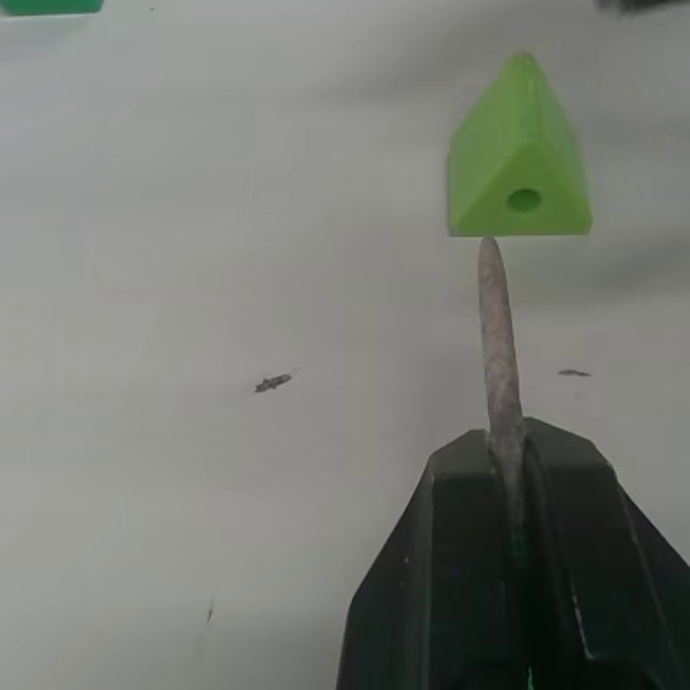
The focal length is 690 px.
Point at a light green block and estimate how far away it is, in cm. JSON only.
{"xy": [514, 164], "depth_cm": 14.5}
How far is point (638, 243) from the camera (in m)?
0.161
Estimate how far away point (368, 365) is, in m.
0.146
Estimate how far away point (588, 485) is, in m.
0.074
